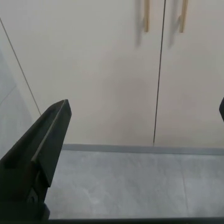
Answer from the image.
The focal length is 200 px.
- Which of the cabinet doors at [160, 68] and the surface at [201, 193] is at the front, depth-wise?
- The cabinet doors at [160, 68].
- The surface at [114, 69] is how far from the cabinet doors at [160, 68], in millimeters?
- 126 mm.
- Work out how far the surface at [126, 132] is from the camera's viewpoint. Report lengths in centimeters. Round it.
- 72 cm.
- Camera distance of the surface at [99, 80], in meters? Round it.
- 0.59 m.
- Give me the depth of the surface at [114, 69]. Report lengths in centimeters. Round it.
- 56 cm.
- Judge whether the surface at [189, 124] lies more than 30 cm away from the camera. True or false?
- True.
